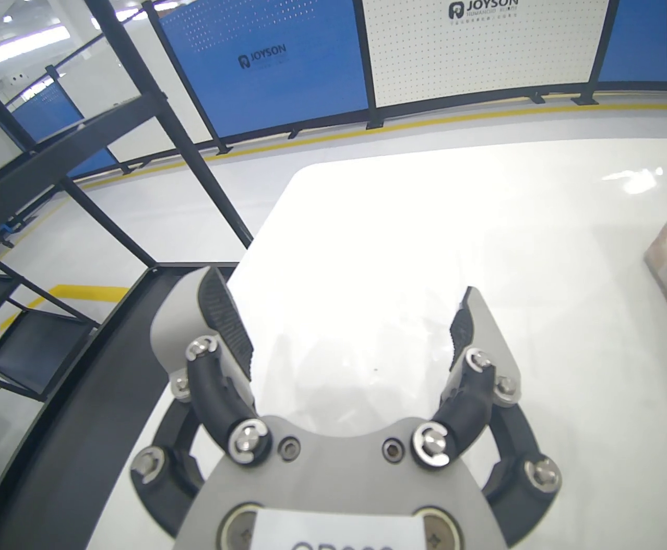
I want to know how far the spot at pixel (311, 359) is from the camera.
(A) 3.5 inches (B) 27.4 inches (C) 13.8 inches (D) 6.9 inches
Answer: D
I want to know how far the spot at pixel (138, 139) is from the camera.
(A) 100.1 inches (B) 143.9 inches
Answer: A
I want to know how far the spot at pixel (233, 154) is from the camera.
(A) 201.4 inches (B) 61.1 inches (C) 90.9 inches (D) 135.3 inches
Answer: C
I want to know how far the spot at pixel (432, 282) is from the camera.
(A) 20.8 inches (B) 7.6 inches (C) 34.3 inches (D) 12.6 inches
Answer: B
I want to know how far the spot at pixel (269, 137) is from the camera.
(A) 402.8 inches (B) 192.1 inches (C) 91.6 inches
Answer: C
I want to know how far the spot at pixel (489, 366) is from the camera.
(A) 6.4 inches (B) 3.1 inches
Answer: B
